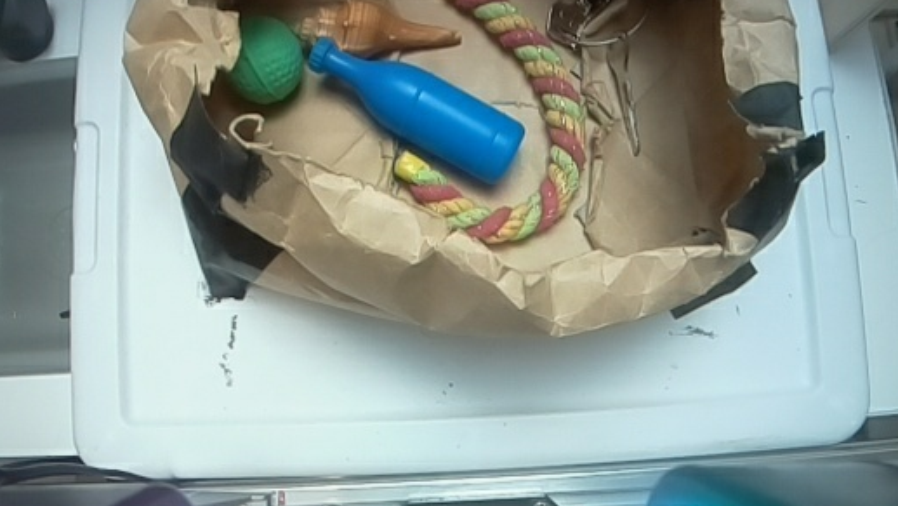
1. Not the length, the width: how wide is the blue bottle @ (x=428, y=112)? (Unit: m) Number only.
0.034
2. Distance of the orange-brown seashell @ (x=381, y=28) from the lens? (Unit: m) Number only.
0.284
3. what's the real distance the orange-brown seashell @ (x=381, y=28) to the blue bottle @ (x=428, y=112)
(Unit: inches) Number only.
2.1
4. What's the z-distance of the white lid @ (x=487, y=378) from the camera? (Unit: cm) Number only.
29.6
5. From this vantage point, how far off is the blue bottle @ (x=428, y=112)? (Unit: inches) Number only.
10.7
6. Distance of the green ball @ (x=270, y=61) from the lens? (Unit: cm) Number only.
26.9
